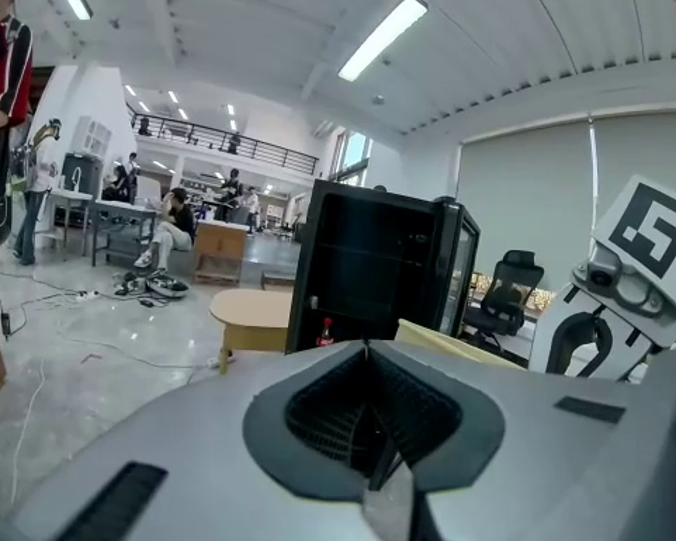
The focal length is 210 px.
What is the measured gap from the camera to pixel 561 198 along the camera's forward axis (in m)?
1.30

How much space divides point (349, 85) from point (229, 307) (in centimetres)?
290.3

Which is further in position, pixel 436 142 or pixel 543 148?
pixel 436 142

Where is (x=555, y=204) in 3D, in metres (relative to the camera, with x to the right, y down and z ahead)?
(2.109, -0.578, 1.359)

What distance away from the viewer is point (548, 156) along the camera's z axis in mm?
1332

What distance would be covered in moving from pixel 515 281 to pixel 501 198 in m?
1.00

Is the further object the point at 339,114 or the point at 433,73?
the point at 339,114

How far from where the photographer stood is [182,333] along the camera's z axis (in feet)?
4.80

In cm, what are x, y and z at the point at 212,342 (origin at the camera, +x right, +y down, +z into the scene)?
(-92.1, 54.0, 148.4)

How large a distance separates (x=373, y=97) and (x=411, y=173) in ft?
4.88

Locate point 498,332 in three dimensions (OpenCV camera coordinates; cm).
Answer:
(129.9, 56.3, 146.2)

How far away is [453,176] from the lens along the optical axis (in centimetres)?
240.5

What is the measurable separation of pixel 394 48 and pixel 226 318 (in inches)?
106.00

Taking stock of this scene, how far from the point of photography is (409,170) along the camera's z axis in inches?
122.58

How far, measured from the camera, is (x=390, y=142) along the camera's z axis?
10.174ft

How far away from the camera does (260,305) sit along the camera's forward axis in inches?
47.62

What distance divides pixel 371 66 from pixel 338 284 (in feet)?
8.50

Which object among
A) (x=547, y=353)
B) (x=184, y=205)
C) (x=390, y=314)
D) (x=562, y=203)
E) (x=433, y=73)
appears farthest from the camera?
(x=184, y=205)

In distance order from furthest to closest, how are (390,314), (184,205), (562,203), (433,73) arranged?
(184,205) → (433,73) → (562,203) → (390,314)

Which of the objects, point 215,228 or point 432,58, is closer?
point 432,58

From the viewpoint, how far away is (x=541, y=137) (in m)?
1.35

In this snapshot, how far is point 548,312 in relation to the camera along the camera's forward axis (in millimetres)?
142

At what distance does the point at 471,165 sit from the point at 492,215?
793 mm
